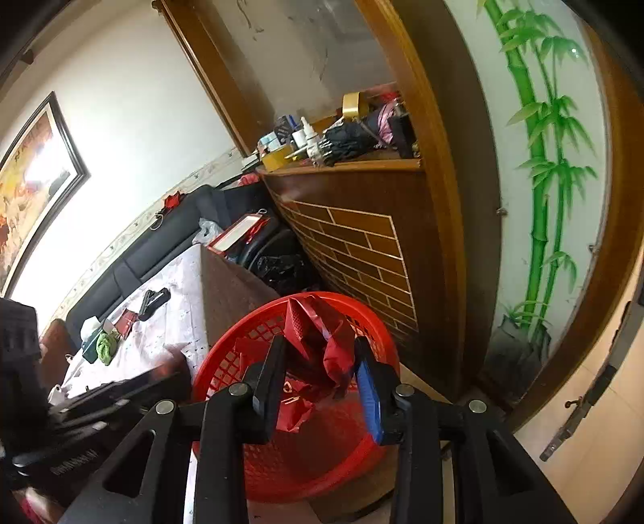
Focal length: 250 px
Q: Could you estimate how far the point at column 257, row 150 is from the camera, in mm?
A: around 1000 mm
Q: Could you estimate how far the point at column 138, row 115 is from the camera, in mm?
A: around 1156 mm
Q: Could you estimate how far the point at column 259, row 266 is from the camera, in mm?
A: around 1140 mm
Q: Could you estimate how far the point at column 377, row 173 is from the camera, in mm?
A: around 381 mm
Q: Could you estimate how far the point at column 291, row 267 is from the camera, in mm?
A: around 1117 mm
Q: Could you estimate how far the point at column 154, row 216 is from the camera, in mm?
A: around 1523 mm
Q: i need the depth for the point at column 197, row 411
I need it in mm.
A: around 69 mm
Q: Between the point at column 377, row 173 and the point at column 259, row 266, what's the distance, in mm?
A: around 855 mm
